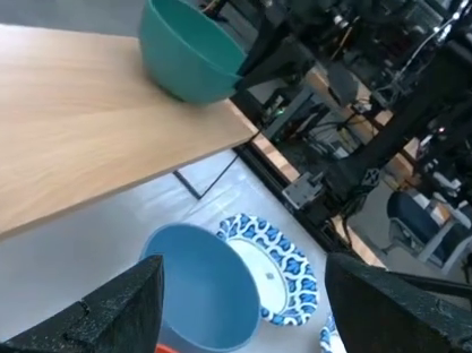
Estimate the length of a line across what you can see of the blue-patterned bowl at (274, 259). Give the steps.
Physical size ≈ 18.6 cm
Edges: (243, 214), (304, 323)
Apparent size = sqrt((304 - 243)^2 + (323 - 214)^2) = 125 px
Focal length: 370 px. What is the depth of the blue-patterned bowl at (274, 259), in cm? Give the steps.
Distance = focal length * physical size / apparent size = 370 * 18.6 / 125 = 55.1 cm
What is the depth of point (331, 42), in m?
0.37
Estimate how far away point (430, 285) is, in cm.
67.5
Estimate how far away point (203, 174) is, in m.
0.68
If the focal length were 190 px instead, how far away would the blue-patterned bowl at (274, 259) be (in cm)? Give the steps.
Distance = focal length * physical size / apparent size = 190 * 18.6 / 125 = 28.3 cm
